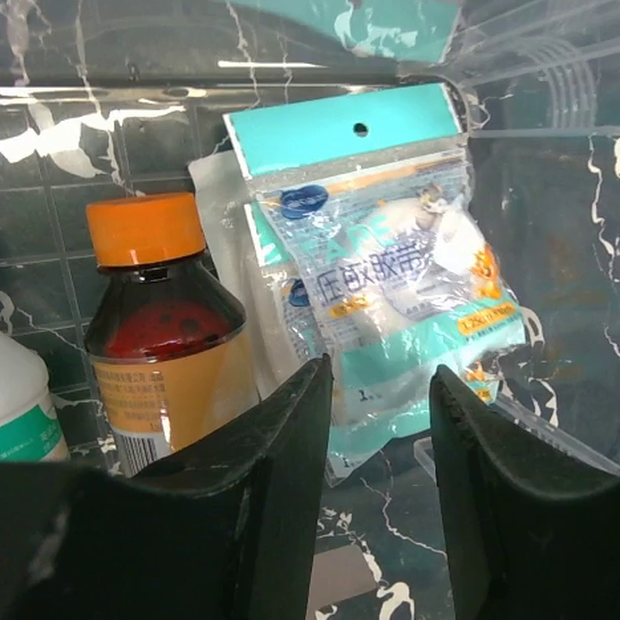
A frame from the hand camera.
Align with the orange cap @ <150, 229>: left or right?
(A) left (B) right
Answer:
(A) left
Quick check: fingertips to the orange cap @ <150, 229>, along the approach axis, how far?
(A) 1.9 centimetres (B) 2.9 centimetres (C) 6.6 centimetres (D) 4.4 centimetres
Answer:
(A) 1.9 centimetres
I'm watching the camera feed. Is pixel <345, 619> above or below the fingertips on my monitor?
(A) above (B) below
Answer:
(B) below
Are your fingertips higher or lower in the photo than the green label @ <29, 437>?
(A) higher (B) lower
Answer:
(A) higher
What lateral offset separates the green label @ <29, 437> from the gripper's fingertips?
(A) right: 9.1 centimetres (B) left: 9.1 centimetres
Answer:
(B) left: 9.1 centimetres
